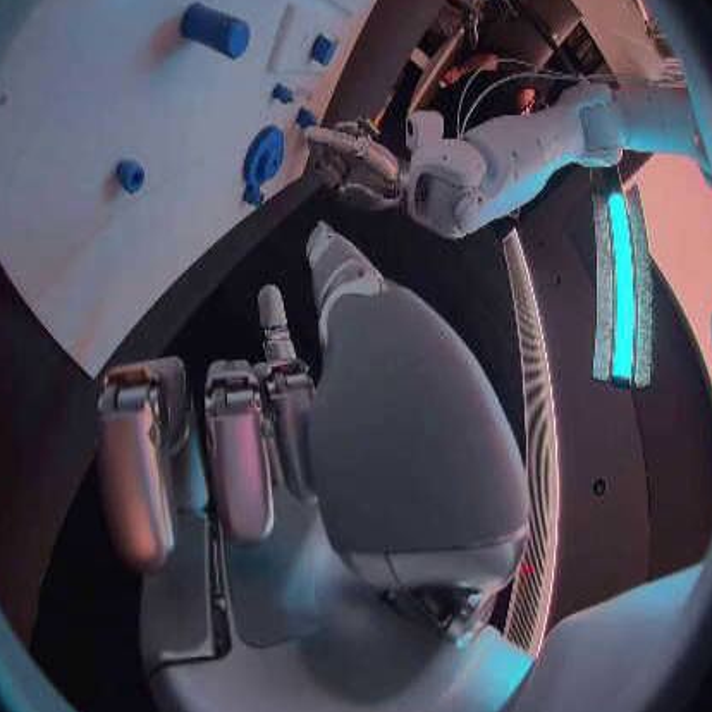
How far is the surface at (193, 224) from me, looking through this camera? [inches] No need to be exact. 7 inches or so.
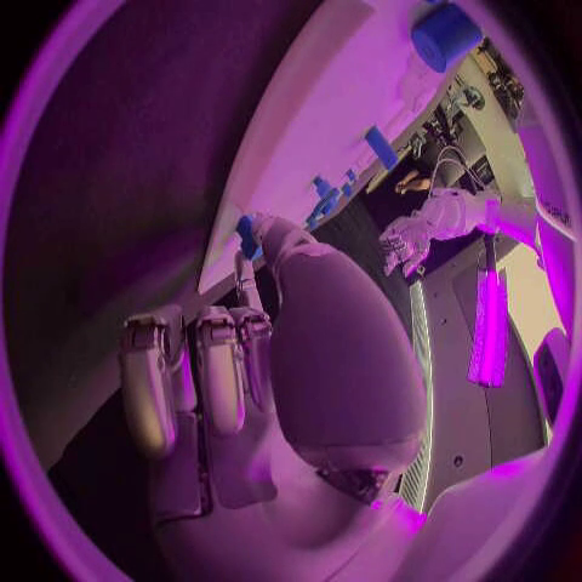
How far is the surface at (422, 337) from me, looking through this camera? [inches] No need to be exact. 60 inches or so.
